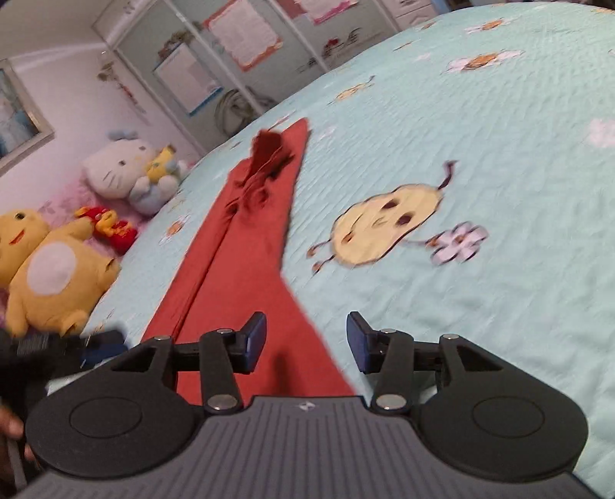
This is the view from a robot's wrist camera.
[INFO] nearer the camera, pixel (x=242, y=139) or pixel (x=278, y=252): pixel (x=278, y=252)
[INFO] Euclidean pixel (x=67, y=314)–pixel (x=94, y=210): 643 mm
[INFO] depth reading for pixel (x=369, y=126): 392 mm
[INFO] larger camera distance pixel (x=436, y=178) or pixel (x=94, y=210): pixel (x=94, y=210)
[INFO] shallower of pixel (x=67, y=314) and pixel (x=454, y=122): pixel (x=454, y=122)
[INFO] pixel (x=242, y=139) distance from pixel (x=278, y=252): 1018 mm
